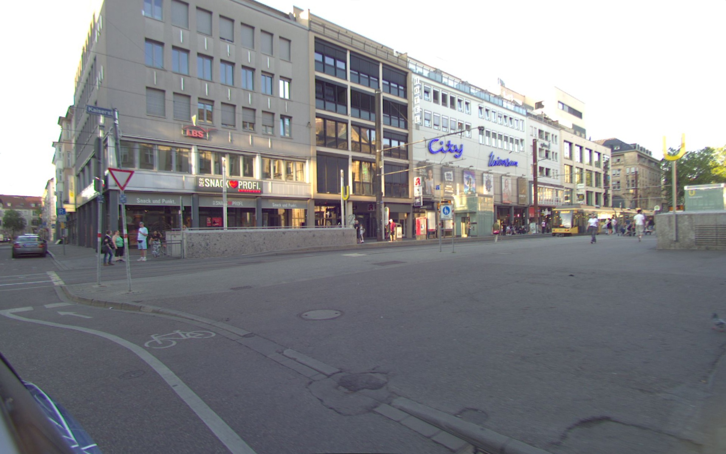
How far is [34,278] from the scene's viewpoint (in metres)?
13.1

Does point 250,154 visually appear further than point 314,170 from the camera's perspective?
No

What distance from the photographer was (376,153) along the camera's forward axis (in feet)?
105

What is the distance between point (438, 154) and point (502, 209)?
22885 millimetres

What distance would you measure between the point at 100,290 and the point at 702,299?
1178cm

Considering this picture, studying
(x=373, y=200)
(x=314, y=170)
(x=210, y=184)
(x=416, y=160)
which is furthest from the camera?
(x=416, y=160)

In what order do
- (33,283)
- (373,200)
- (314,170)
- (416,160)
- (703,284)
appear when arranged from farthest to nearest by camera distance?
(416,160), (373,200), (314,170), (33,283), (703,284)

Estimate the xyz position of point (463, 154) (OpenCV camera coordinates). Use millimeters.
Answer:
(13976, -9091, 49506)

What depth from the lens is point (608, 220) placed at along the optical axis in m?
38.1

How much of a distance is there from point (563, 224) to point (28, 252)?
148 ft

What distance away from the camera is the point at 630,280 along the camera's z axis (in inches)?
319

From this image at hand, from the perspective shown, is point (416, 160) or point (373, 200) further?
point (416, 160)

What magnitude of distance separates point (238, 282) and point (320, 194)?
78.8 feet

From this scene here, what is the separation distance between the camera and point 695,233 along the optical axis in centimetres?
1454

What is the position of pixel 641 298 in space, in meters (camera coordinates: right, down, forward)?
(4.76, 1.19, 6.32)

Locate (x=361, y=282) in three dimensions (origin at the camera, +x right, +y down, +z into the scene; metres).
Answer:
(0.09, 1.36, 9.33)

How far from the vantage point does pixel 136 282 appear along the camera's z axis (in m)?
10.6

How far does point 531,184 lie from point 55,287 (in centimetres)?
6298

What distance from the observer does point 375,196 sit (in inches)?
1522

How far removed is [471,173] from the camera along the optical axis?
1971 inches

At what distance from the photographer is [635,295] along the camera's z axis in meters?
6.56

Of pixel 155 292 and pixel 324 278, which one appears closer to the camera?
pixel 155 292

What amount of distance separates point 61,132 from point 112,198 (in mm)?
35889
